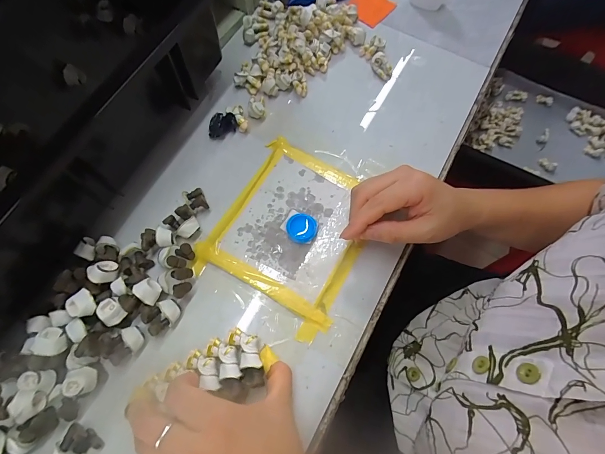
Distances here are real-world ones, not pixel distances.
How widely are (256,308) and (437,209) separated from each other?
0.180 metres

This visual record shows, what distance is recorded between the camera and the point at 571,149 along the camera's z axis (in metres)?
0.653

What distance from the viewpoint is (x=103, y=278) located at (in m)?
0.269

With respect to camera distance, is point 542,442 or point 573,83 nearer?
point 542,442

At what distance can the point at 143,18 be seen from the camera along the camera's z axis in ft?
1.196

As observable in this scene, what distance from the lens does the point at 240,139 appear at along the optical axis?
1.162 feet

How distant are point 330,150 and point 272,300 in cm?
17.4

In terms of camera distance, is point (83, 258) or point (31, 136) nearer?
point (83, 258)

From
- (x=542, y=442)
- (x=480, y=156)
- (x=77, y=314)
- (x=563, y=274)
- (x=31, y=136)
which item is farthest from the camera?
(x=480, y=156)

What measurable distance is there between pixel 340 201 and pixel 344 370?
159 millimetres

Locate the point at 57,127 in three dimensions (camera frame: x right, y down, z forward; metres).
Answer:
(-0.253, -0.104, 0.330)

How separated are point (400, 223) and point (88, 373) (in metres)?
0.276

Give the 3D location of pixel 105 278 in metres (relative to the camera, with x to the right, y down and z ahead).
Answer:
(-0.167, 0.044, 0.270)

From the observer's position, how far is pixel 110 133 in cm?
33.5

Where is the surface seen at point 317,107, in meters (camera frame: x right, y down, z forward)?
(0.018, -0.141, 0.375)

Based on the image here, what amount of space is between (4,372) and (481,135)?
30.55 inches

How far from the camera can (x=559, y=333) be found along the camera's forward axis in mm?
200

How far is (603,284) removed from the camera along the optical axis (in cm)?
19.6

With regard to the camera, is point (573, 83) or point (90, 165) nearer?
point (90, 165)

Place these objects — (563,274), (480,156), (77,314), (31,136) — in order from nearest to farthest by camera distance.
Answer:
1. (563,274)
2. (77,314)
3. (31,136)
4. (480,156)

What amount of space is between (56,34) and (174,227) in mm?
277

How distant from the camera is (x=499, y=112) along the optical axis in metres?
0.656

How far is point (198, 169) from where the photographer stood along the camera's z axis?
344mm
